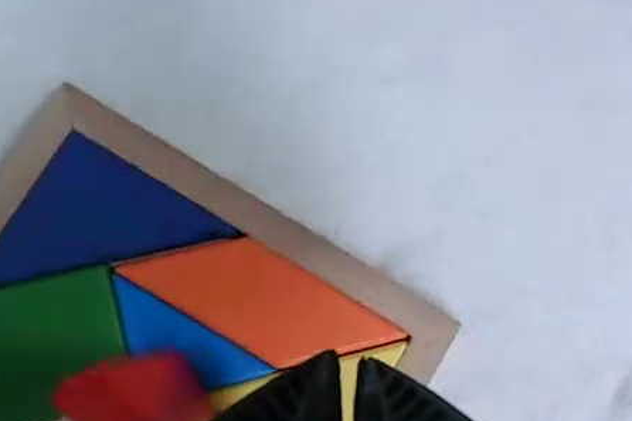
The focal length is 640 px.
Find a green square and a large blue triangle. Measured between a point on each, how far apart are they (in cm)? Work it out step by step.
Green square: at (37, 345), depth ≈ 17.5 cm
Large blue triangle: at (80, 210), depth ≈ 18.0 cm
Difference across the image ≈ 3.8 cm
Depth difference = 18.0 − 17.5 = 0.5 cm
Distance = √(difference across the image² + depth difference²) = √(3.8² + 0.5²) = 3.8 cm
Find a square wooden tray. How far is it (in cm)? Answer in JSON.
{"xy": [330, 265], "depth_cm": 18.6}
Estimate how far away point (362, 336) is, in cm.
18.5
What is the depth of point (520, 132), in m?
0.203
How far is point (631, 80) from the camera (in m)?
0.208
